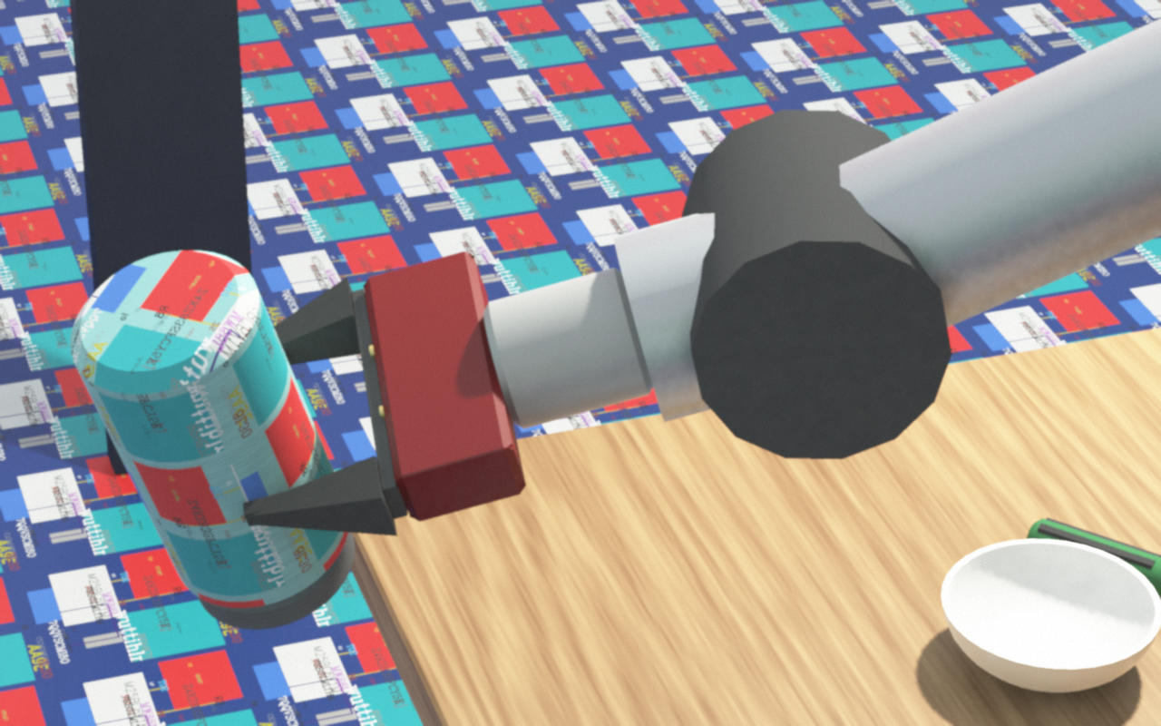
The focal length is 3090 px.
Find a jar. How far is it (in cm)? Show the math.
Position in the image: (210, 432)
Opposite edges: (132, 482), (303, 398)
Size in pixels = √((303 − 132)² + (482 − 398)²) = 191 px
Physical size ≈ 7.3 cm
Distance = focal length × physical size / size in pixels = 3090 × 7.3 / 191 = 118.1 cm
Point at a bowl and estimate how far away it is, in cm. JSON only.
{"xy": [1050, 613], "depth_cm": 148.5}
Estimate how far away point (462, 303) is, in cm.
121.9
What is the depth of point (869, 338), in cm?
115.6
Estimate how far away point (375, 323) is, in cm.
122.2
